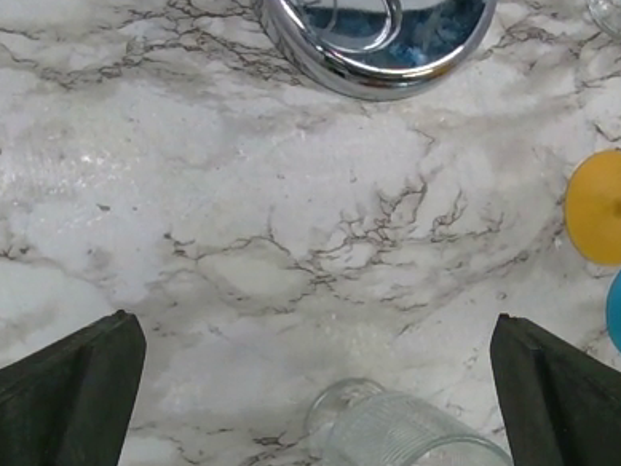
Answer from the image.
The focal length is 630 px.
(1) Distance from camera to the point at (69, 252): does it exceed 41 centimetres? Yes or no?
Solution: no
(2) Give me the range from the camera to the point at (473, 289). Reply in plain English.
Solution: 37.3 centimetres.
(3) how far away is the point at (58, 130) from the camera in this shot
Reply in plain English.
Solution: Around 30.4 centimetres.
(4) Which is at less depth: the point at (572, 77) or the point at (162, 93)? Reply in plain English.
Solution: That's the point at (162, 93).
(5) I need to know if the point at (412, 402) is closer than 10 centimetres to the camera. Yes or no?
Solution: no
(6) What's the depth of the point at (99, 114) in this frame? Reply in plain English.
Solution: Its depth is about 30.9 centimetres.
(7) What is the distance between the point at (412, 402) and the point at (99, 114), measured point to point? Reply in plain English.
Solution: Roughly 20.3 centimetres in a straight line.
